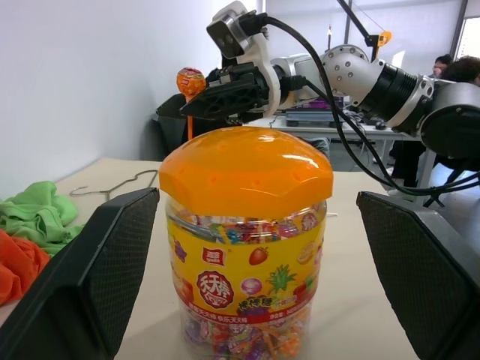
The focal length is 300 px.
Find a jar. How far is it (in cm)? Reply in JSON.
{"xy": [247, 187], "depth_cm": 19.4}
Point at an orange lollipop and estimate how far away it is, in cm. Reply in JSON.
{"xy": [190, 79], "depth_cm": 25.4}
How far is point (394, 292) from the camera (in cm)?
7.7
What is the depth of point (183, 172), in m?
0.214
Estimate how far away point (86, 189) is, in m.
0.677
